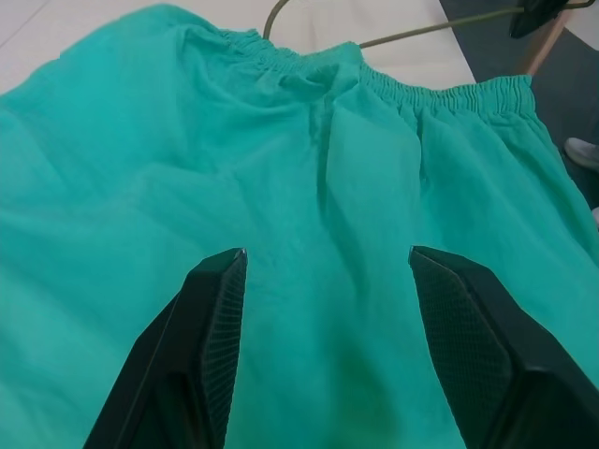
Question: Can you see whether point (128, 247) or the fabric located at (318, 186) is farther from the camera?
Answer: the fabric located at (318, 186)

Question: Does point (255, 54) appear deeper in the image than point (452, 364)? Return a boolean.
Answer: true

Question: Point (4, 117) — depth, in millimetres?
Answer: 194 millimeters

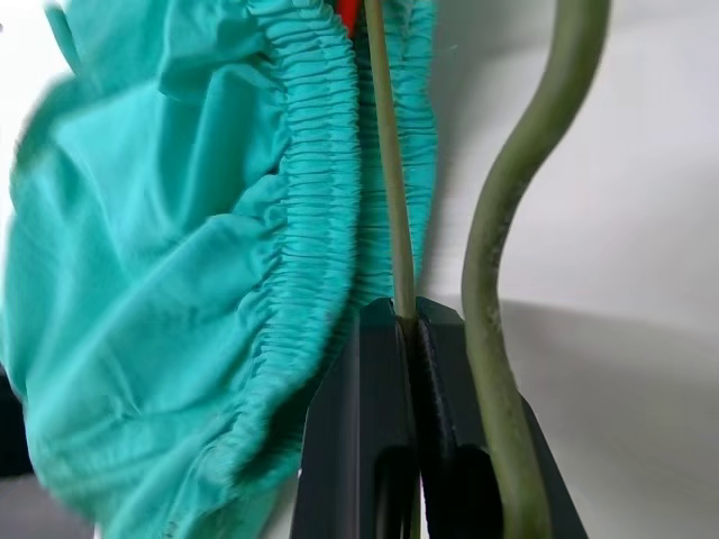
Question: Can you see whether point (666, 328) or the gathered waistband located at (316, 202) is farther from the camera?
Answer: the gathered waistband located at (316, 202)

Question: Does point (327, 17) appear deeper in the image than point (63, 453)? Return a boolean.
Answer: false

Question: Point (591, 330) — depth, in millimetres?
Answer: 95 millimeters

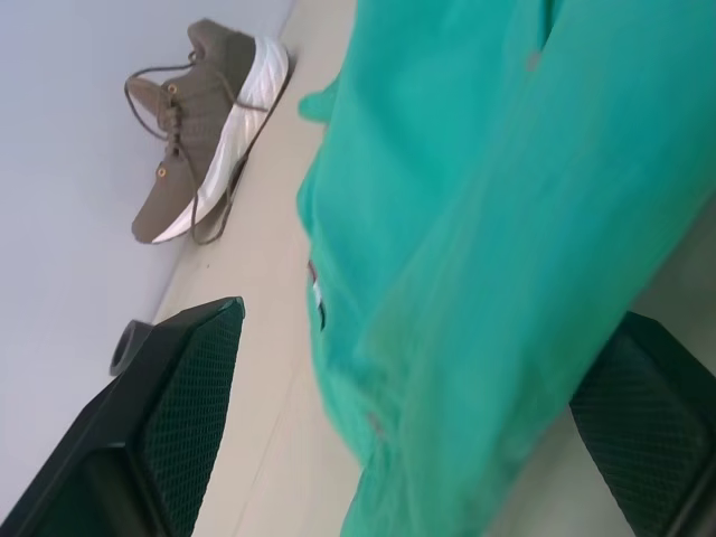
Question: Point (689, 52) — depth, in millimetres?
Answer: 74 millimeters

